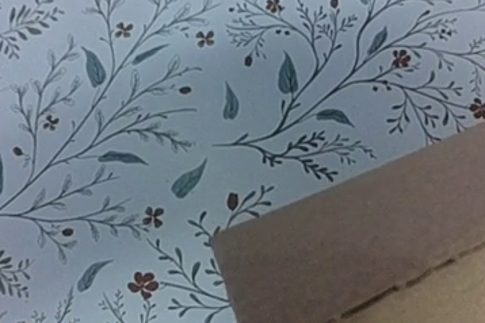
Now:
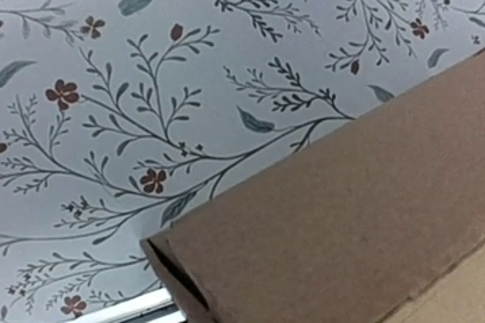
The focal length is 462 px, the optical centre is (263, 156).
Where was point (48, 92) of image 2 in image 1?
[130, 285]
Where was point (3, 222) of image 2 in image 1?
out of view
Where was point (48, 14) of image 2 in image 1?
[110, 213]
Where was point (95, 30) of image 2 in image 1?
[156, 219]
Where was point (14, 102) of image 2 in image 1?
[102, 299]
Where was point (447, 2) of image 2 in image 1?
out of view
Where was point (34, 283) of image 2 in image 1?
out of view
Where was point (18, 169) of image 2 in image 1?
out of view
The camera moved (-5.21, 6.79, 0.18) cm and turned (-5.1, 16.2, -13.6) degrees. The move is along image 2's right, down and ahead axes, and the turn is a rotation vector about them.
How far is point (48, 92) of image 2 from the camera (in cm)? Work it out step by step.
In image 1: (130, 285)
Lens distortion: too large to triangulate
Depth by eye ≈ 25.7 cm
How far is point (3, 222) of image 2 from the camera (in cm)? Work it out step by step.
In image 1: out of view, so can't triangulate
Depth by eye ≈ 24.3 cm
